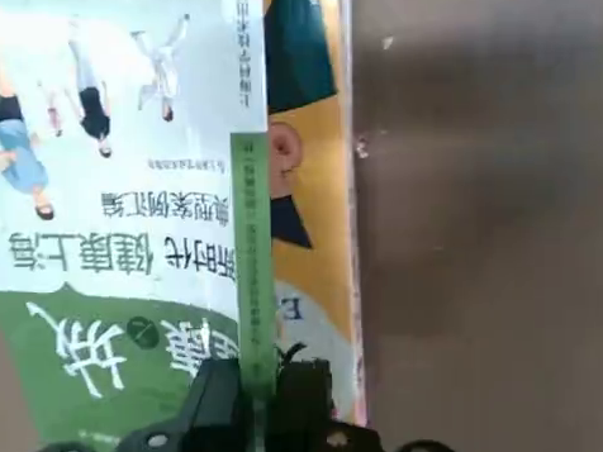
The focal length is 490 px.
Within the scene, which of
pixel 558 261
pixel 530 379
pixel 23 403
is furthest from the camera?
pixel 23 403

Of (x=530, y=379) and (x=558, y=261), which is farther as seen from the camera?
(x=530, y=379)

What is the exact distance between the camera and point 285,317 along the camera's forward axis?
0.206 m

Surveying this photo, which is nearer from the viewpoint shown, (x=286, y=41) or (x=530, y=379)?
(x=286, y=41)

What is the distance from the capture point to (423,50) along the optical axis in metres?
0.181

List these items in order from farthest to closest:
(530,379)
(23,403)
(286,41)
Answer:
(23,403), (530,379), (286,41)

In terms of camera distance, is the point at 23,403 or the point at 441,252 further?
the point at 23,403

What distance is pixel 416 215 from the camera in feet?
0.668

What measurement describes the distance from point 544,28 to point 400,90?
0.052 m

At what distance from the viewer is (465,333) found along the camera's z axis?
217 mm

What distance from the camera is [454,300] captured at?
0.698 ft

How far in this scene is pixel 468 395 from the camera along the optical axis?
228 mm

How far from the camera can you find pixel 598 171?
0.597 ft

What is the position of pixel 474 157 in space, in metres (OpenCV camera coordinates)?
(0.067, -0.027, 0.191)

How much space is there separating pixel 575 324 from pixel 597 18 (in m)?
0.119

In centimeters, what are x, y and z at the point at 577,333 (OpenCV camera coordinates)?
(11.6, 4.5, 20.5)

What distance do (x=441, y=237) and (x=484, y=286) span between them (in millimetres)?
29

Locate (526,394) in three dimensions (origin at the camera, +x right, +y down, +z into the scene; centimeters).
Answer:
(10.2, 7.6, 22.1)

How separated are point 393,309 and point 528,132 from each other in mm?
93

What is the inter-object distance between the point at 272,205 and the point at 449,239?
0.075 meters

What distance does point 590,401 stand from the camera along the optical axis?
0.703ft

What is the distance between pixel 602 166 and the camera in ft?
0.594

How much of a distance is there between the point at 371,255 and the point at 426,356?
5.6 centimetres
